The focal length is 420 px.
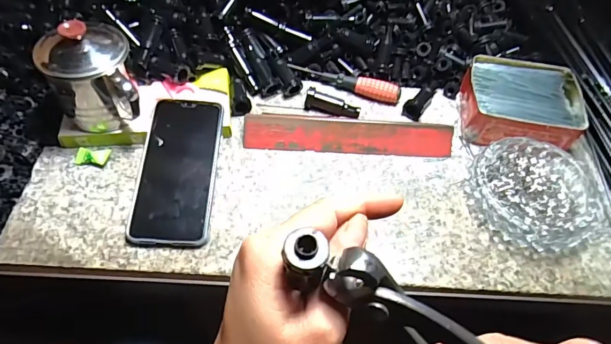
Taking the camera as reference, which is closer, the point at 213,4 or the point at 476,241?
the point at 476,241

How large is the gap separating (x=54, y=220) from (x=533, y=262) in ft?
1.531

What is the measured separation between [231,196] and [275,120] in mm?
97

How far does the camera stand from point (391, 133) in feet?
1.537

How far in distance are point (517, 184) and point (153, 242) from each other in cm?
37.6

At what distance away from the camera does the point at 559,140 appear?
46.4 centimetres

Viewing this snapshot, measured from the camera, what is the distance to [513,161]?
0.459 metres

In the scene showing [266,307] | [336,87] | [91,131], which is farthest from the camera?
[336,87]

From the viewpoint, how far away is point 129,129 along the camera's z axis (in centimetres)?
44.9

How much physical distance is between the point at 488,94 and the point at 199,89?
13.16 inches

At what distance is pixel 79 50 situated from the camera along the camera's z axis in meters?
0.399

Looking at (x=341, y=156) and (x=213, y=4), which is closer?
(x=341, y=156)

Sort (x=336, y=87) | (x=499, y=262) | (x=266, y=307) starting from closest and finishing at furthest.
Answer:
(x=266, y=307), (x=499, y=262), (x=336, y=87)

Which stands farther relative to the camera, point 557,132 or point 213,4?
point 213,4

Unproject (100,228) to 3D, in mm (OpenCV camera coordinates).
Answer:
(-197, 54, 402)

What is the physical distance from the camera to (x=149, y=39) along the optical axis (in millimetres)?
478

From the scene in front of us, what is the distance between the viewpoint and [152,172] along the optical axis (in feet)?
1.370

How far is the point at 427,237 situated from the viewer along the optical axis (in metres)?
0.414

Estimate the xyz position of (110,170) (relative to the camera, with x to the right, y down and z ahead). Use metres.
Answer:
(-0.205, -0.001, 0.440)

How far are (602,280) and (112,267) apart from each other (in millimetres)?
460

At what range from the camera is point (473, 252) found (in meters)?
0.409

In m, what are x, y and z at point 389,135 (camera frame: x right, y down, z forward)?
(0.095, -0.041, 0.468)

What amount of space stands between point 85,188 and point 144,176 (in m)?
0.067
